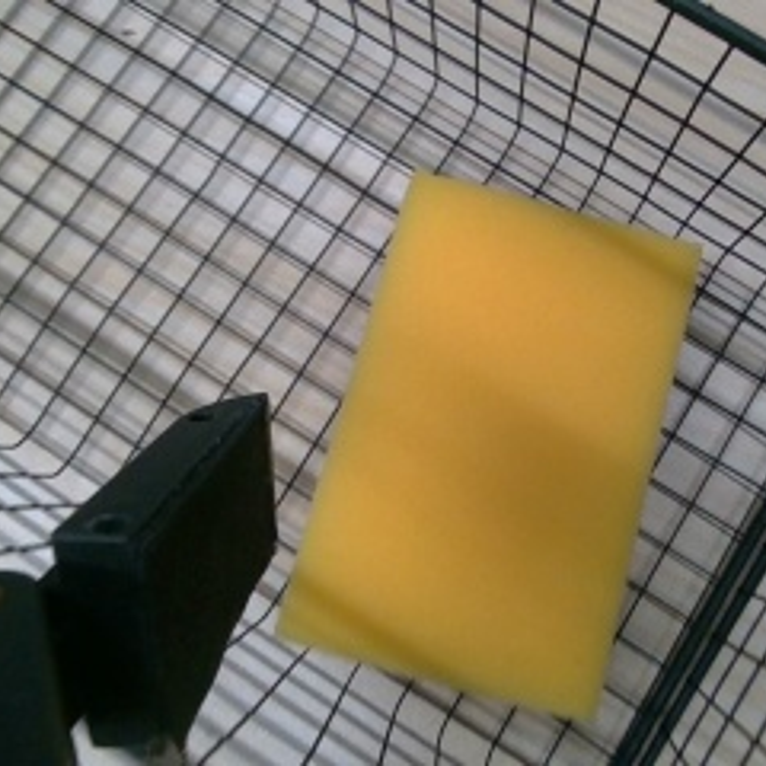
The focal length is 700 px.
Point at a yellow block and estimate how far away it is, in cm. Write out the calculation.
Pixel: (461, 566)
Endpoints: (433, 678), (556, 209)
Size in pixels = sqrt((556 - 433)**2 + (678 - 209)**2) = 485 px
Actual size ~ 10.3 cm
Distance from the camera = focal length * actual size / size in pixels = 700 * 10.3 / 485 = 14.9 cm
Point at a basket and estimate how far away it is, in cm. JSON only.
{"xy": [97, 177], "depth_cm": 19.2}
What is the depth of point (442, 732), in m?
0.172
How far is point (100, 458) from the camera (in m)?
0.182
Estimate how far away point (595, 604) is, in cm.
14.2
